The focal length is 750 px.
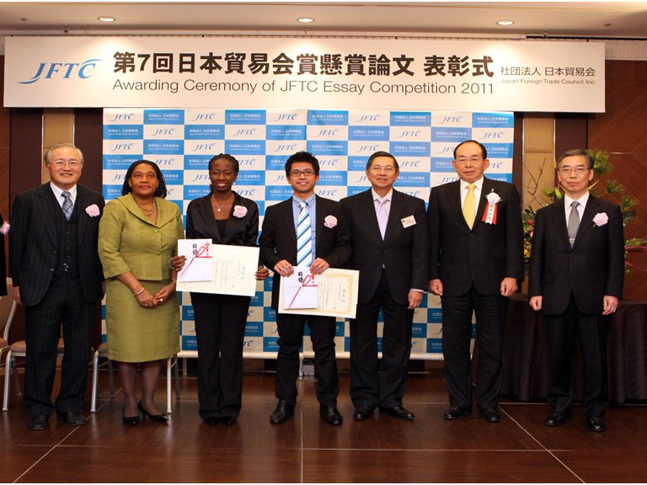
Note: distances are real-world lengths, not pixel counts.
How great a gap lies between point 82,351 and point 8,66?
9.76 feet

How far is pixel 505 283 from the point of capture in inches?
182

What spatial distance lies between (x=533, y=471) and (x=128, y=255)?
2.51 m

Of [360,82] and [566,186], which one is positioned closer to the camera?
[566,186]

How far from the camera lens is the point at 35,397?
4461 mm

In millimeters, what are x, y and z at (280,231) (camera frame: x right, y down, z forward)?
(-261, -68, 4505)

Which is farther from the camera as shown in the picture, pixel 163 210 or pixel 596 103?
pixel 596 103

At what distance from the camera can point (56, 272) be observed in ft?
14.4

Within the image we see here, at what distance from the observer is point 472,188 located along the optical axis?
15.4 feet

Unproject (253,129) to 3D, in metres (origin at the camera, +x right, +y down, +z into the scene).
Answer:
(-0.60, -0.96, 6.36)

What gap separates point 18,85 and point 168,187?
153 cm

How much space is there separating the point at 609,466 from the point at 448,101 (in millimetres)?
3438

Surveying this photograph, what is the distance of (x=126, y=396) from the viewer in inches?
178

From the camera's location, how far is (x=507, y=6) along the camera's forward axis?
585cm

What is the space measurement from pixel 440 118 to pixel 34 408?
12.9 feet

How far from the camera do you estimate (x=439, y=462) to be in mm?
3826

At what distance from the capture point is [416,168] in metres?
6.45

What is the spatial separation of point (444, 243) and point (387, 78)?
2.16 m

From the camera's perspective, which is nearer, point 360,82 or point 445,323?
point 445,323

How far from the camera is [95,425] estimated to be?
177 inches

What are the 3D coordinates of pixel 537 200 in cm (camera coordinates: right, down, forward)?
(185, -36, 657)
